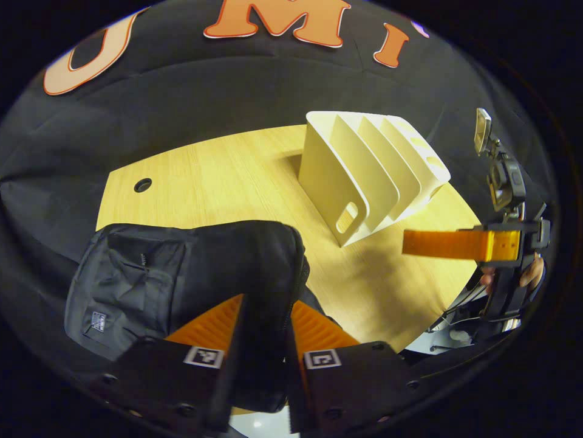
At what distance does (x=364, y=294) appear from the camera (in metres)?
0.323

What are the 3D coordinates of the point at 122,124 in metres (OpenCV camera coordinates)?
(-0.420, -0.288, 0.297)

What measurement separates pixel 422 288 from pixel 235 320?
43.1cm

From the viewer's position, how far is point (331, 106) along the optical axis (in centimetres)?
56.1

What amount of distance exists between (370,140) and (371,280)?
354 mm

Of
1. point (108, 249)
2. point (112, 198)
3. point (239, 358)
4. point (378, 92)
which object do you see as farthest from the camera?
point (378, 92)

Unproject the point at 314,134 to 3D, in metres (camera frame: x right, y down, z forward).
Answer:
(0.046, -0.175, 0.325)

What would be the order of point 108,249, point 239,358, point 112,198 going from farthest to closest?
point 112,198
point 108,249
point 239,358

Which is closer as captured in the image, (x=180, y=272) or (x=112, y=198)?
(x=180, y=272)

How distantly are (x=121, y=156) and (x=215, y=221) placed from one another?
415 millimetres

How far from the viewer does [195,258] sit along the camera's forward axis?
24.8cm

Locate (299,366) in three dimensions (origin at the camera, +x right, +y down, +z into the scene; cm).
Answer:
(0.6, 7.0, 6.0)

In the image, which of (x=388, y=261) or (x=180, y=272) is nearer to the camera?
(x=180, y=272)

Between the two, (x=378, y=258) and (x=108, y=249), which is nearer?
(x=108, y=249)

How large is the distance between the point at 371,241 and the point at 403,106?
2.466 ft

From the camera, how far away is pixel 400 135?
0.416 metres

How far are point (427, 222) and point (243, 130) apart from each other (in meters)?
0.632

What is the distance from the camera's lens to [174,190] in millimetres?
398

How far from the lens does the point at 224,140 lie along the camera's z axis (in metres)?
0.522

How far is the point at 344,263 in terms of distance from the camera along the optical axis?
13.96 inches

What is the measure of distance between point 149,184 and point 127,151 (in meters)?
0.169

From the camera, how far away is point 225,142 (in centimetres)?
51.6

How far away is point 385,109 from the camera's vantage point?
0.640m
